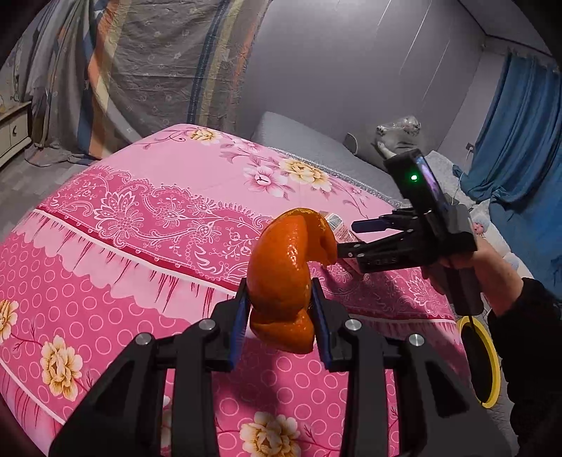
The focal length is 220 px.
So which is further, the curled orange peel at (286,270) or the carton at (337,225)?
the carton
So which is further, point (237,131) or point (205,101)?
point (237,131)
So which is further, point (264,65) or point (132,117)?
point (264,65)
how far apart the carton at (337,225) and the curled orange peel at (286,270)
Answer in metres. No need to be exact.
0.2 metres
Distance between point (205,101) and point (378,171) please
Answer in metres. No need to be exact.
1.4 metres
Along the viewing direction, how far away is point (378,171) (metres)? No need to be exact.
1.6 metres
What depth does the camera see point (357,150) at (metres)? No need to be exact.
1.6 metres
